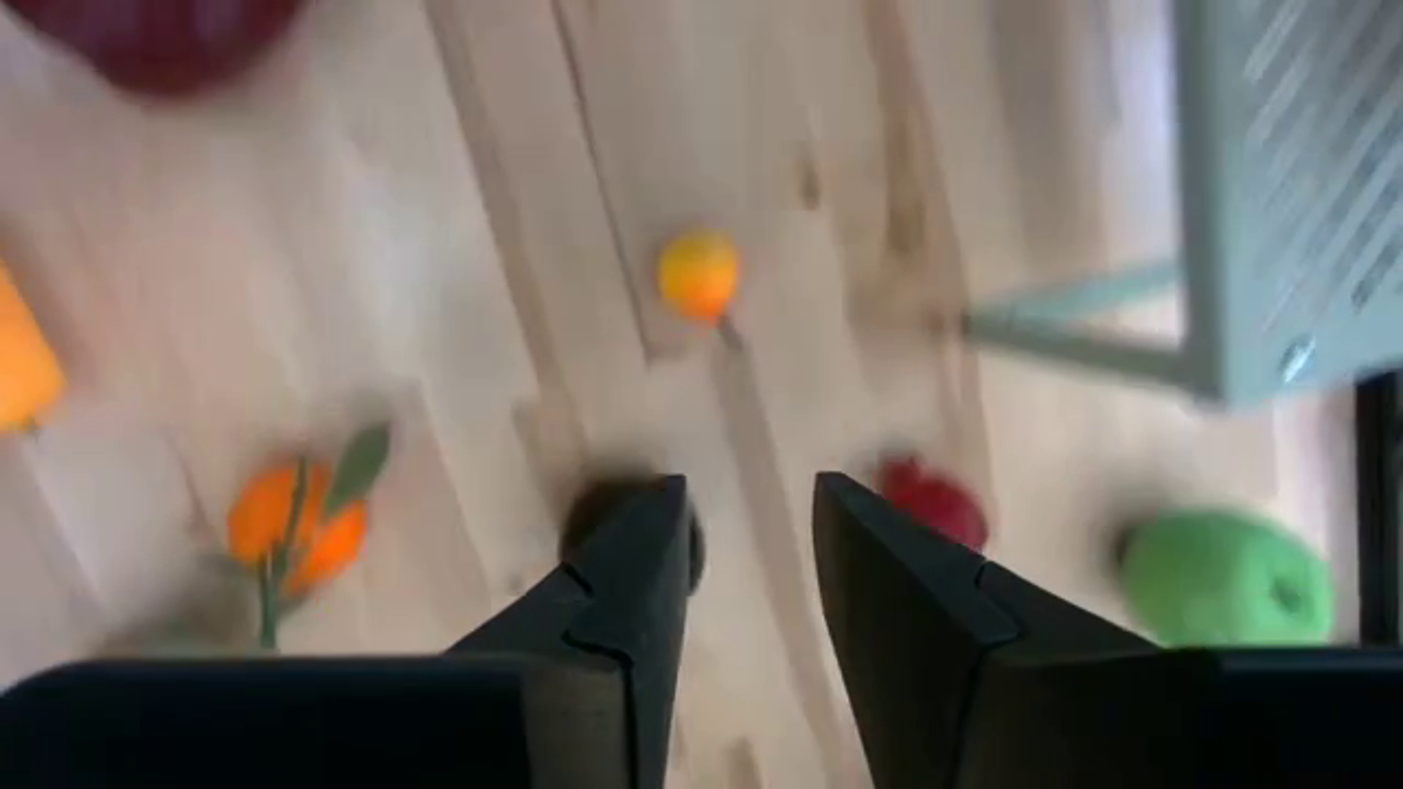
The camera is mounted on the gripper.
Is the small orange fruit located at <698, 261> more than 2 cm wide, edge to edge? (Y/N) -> Y
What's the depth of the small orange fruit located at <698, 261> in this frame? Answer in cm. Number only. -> 26.3
